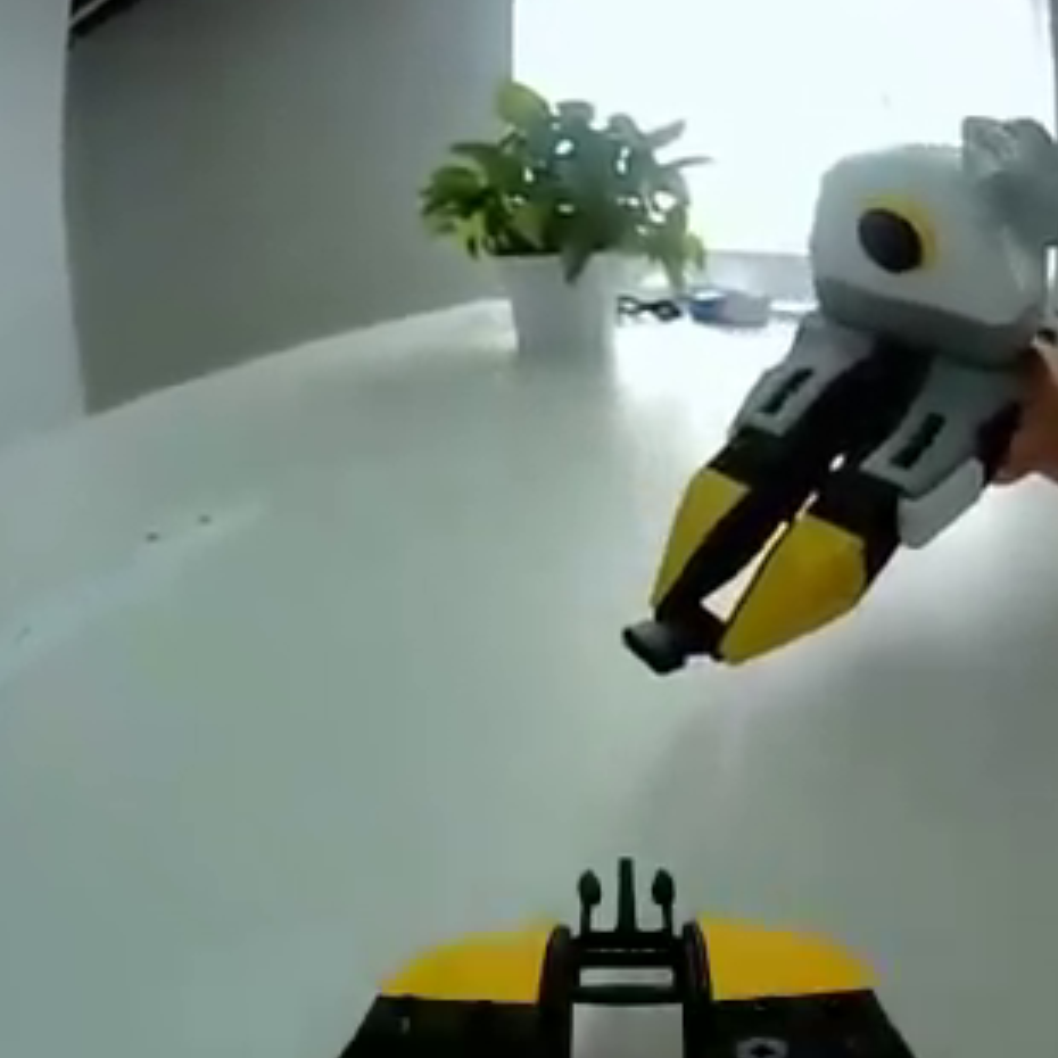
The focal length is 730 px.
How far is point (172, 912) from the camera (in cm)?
14.7
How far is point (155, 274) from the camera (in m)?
2.238
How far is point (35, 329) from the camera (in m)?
1.636
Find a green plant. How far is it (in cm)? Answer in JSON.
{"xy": [578, 189], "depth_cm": 75.7}
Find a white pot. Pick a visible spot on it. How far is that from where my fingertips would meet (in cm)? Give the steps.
Where the fingertips would meet: pixel (591, 866), depth ≈ 12.4 cm
White pot: pixel (561, 319), depth ≈ 84.3 cm
Forward = object depth − fingertip depth = 84.3 − 12.4 = 71.9 cm
Right of the fingertips ≈ -5.1 cm
Down from the fingertips ≈ -37.9 cm
Straight-line distance = √(forward² + right² + down²) = √(71.9² + (-5.1)² + (-37.9)²) = 81.4 cm
